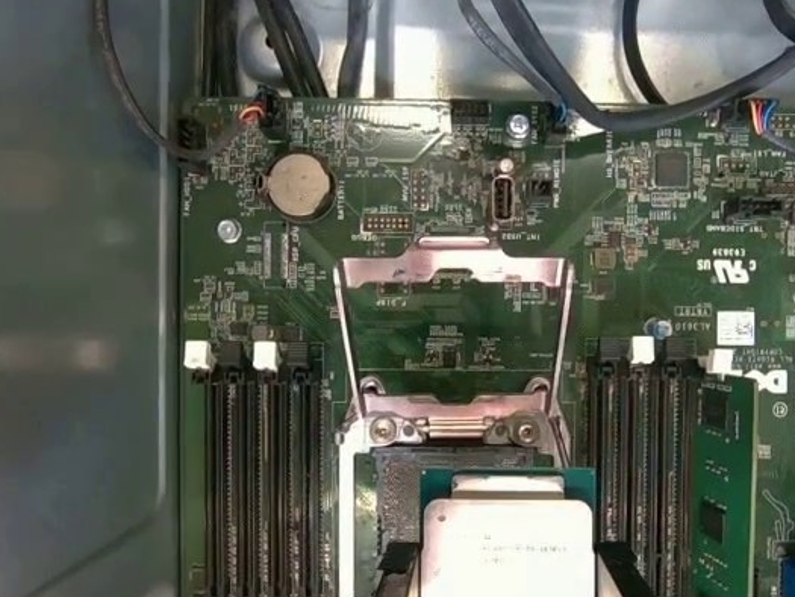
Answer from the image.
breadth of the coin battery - 20mm
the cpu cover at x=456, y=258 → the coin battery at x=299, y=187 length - 55mm
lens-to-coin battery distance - 190mm
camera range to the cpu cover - 198mm
